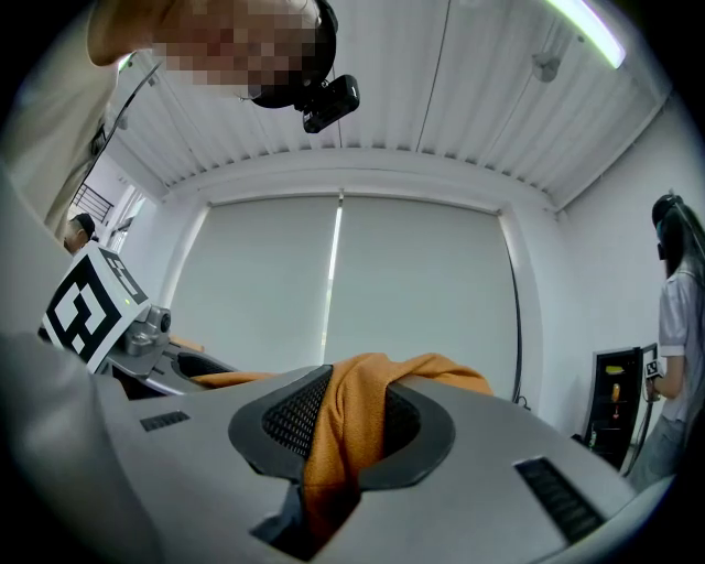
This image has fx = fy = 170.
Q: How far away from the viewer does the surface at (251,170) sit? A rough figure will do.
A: It's 130 cm away.
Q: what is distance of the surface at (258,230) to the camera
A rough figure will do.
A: 137 cm or so.
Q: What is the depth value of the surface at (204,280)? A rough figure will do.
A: About 127 cm from the camera.
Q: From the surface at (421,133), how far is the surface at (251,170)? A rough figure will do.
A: About 159 cm, straight-line.
